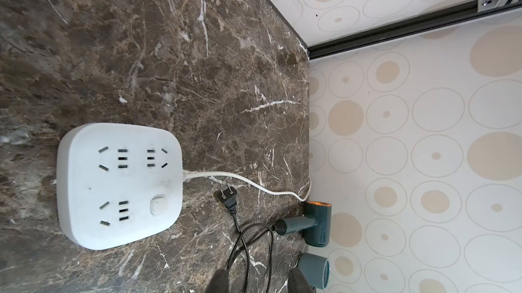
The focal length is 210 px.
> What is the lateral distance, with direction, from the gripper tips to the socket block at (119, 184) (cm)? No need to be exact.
Laterally, the socket block at (119, 184) lies away from the gripper tips by 12 cm left.
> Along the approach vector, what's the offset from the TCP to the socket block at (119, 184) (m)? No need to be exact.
Counting only the direction the gripper points, the socket block at (119, 184) is ahead of the jaw tips by 0.09 m.
